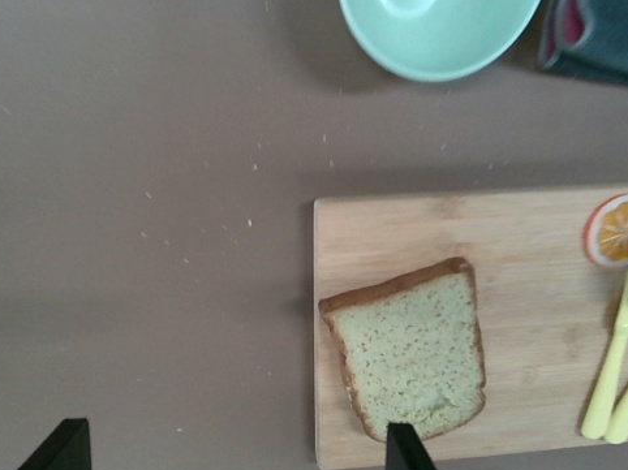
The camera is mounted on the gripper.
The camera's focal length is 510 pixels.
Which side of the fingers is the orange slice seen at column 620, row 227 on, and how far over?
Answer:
Right by 0.271 metres.
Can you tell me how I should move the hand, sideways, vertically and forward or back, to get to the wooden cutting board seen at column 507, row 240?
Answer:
Right by 0.186 metres; up by 0.043 metres; forward by 0.216 metres.
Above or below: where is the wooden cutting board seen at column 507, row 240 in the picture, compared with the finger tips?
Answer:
Above.
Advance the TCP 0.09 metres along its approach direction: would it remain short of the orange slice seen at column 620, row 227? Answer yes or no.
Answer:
Yes.
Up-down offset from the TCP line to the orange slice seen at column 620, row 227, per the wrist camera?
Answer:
Up by 0.053 metres.
